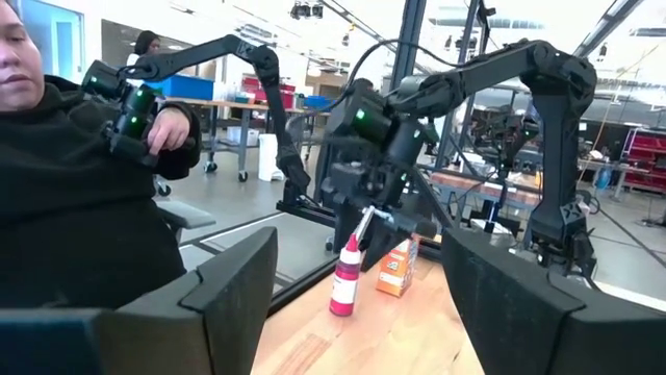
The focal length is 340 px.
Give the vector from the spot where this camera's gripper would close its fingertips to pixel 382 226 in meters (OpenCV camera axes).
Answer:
(0.054, 0.034, 0.321)

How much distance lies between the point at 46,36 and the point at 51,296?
533.1 centimetres

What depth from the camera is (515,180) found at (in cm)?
194.3

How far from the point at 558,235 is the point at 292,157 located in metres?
0.58

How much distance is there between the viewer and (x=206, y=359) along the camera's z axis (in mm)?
60

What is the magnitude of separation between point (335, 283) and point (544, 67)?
433 millimetres

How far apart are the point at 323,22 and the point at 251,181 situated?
2.60 m

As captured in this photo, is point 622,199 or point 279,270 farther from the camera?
point 622,199

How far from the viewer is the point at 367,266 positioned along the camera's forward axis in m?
0.45

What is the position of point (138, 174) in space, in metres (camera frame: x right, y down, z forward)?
(-0.341, -0.019, 0.597)

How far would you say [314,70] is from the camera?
5.19 meters

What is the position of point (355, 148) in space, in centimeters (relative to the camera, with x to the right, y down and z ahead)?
(3.1, -4.8, 44.2)

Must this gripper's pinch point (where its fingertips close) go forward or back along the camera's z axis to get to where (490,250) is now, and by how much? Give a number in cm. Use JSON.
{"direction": "back", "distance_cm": 2.3}

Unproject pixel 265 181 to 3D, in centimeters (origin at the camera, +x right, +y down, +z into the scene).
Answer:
(-89.5, -4.8, 464.6)

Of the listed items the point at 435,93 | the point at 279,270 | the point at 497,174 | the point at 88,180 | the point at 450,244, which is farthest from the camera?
the point at 279,270

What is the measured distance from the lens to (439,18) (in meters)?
4.48

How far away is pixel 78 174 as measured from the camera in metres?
0.51

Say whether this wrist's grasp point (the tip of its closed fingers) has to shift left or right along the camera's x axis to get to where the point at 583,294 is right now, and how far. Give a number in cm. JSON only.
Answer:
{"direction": "right", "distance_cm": 3.8}

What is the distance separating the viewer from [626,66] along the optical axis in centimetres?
418.9

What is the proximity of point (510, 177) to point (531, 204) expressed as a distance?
36.1 cm

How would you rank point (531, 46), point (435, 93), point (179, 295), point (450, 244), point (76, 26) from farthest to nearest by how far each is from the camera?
point (76, 26), point (531, 46), point (435, 93), point (450, 244), point (179, 295)

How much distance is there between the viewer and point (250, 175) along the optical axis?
4805 mm

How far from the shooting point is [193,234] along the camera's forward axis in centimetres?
269.9

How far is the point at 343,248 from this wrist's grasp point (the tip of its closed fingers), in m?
0.38

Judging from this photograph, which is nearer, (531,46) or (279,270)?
(531,46)

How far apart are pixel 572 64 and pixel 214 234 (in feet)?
8.82

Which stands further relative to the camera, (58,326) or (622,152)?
(622,152)
